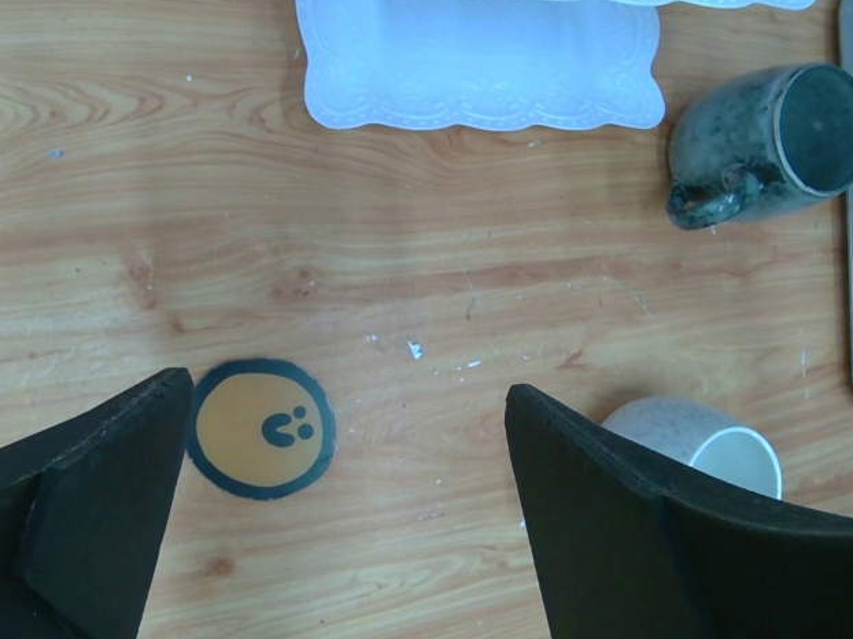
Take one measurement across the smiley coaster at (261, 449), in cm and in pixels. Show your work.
Real size ≈ 8.2 cm
Edges: (254, 498), (273, 360)
Size in the image = √((273 - 254)² + (498 - 360)²) = 139 px
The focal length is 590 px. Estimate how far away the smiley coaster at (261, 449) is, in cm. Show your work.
Distance from the camera = focal length · real size / size in the image = 590 · 8.2 / 139 = 34.8 cm
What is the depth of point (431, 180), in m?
0.374
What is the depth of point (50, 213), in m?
0.314
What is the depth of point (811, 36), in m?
0.460
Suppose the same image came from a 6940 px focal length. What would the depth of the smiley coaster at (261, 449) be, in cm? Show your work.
Distance from the camera = focal length · real size / size in the image = 6940 · 8.2 / 139 = 409.4 cm
